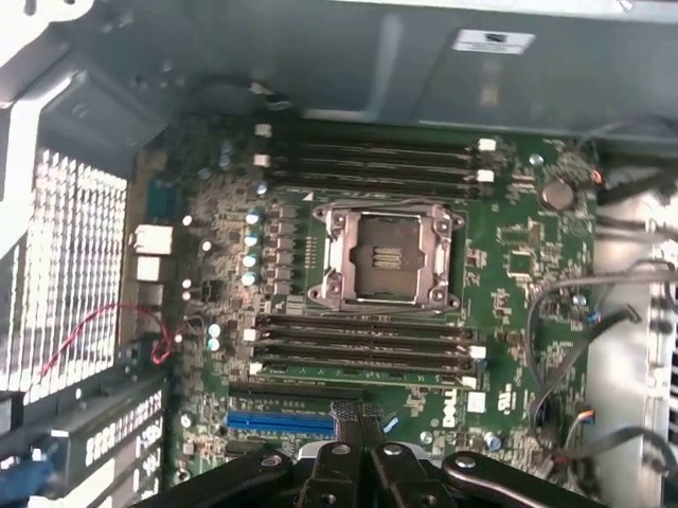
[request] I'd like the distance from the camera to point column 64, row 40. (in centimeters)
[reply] Depth: 14.9 centimeters.
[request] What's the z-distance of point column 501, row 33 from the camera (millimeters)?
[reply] About 170 millimeters from the camera.
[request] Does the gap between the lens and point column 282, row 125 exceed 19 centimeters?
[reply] yes
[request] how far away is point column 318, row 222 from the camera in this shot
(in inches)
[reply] 11.4 inches, roughly.
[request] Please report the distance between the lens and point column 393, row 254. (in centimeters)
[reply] I'd say 28.5 centimeters.
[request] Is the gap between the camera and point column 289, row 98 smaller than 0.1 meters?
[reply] no
